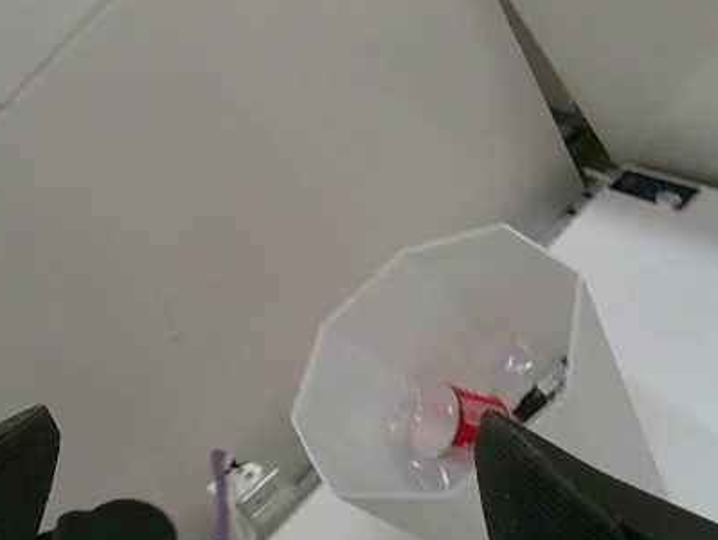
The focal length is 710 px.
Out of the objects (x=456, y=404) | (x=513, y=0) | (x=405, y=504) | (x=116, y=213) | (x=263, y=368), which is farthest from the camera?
(x=263, y=368)

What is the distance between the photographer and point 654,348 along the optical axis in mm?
718

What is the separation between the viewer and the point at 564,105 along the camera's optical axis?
3.028ft

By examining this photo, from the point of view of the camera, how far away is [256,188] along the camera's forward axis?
75.4cm

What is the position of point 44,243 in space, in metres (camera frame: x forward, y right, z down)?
(0.664, -0.305, -0.026)

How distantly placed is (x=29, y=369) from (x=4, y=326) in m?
0.057

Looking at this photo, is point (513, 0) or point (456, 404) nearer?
point (456, 404)

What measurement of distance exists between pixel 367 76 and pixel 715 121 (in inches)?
13.45

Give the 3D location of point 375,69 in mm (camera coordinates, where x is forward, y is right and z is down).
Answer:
(767, 15, -209)

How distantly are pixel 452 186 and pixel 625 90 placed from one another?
209 millimetres

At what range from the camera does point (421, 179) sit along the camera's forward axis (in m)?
0.852

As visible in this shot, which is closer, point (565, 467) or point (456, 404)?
point (565, 467)

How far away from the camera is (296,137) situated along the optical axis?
0.753 meters

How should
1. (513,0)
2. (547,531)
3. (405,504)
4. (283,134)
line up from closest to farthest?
(547,531), (405,504), (283,134), (513,0)

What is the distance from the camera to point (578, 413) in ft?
1.362

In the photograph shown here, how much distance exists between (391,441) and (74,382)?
371 mm

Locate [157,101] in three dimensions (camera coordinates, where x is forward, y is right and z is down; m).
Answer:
(0.669, -0.191, -0.158)

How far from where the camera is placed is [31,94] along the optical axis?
24.09 inches

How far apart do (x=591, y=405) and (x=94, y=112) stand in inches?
19.40

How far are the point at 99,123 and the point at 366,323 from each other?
31.4cm

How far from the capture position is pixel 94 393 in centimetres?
75.1

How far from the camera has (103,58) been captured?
630mm

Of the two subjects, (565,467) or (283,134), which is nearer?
(565,467)
